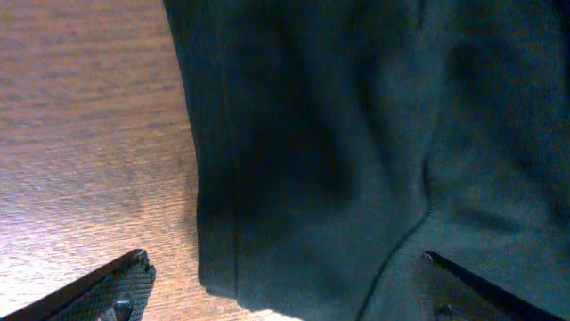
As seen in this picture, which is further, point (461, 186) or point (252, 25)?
point (461, 186)

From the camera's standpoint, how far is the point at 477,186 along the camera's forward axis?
13.3cm

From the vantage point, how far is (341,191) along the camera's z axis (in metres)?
0.122

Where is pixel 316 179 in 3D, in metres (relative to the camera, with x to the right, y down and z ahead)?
(0.014, 0.008, 0.121)

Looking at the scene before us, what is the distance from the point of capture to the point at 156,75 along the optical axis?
10.8 centimetres

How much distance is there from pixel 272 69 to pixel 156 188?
65 millimetres

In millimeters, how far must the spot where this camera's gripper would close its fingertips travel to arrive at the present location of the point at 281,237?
27

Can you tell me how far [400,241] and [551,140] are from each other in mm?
86

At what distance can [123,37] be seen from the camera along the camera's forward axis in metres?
0.105

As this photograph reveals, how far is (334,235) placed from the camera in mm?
125

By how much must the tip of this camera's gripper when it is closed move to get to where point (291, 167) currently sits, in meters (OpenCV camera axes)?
(0.004, -0.032, 0.025)

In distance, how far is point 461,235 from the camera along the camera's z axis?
0.135m

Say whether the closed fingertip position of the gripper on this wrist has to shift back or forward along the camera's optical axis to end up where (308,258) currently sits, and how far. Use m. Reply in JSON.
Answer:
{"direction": "forward", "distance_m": 0.030}

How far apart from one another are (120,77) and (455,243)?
16.1 cm

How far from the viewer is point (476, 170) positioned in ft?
0.433

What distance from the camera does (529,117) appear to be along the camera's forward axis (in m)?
0.132

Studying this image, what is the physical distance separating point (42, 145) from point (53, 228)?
0.033 meters

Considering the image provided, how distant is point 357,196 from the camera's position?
123mm

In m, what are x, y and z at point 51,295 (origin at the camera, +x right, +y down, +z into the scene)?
(-0.051, 0.030, 0.063)

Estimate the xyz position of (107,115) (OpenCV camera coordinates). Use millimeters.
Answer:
(-66, -17, 108)

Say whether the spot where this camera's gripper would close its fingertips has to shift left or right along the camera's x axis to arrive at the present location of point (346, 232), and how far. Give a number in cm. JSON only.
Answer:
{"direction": "right", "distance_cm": 2.8}

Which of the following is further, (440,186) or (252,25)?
(440,186)

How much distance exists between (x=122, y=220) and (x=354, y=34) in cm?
11.8

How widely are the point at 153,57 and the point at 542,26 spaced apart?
165mm
